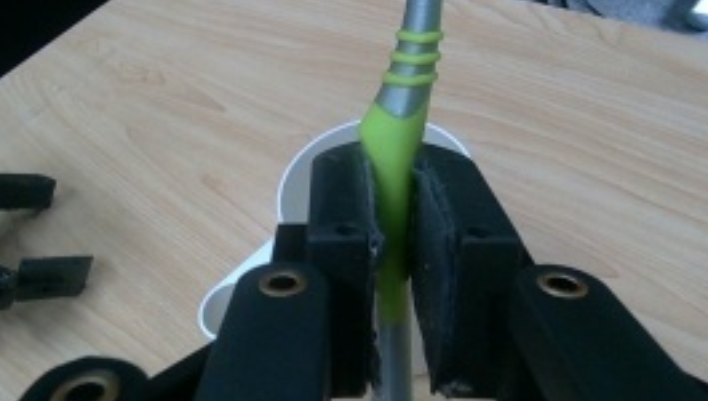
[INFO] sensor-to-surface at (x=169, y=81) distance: 0.45 metres
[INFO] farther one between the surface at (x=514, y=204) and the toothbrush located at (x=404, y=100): The surface at (x=514, y=204)
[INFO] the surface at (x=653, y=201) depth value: 0.31 metres
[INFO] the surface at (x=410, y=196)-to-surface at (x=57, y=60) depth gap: 0.40 metres
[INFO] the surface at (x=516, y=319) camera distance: 0.07 metres
